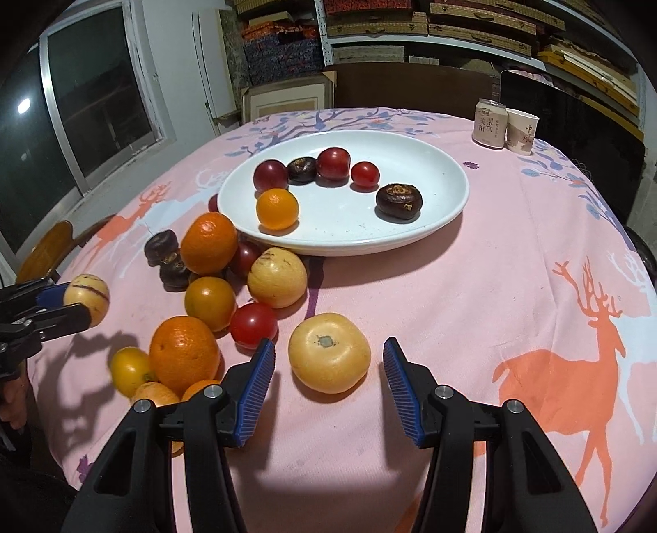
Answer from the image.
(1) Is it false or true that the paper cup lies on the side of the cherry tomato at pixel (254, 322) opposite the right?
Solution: False
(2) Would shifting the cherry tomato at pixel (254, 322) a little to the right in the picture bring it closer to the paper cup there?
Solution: Yes
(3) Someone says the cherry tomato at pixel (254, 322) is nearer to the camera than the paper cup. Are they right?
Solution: Yes
